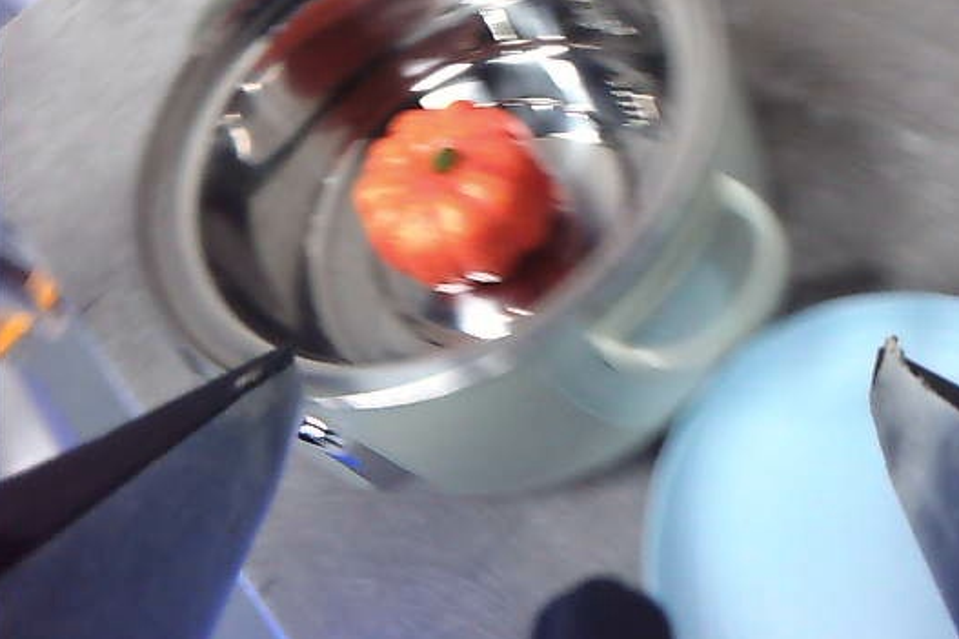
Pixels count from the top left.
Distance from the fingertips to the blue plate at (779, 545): 226 mm.
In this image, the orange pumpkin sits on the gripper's left.
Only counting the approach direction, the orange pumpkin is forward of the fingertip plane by 186 mm.
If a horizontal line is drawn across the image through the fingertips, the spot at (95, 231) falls above it.
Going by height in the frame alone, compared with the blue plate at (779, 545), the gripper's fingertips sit higher.
